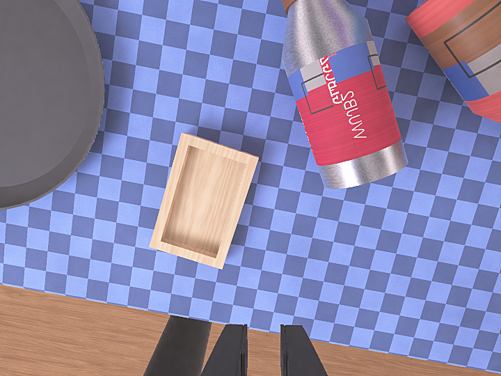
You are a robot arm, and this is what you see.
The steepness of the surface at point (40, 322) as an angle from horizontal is 0 degrees.
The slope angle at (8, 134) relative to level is 0 degrees.
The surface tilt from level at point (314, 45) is 27 degrees.
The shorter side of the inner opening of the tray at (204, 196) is 4 cm.
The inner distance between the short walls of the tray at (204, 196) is 7 cm.
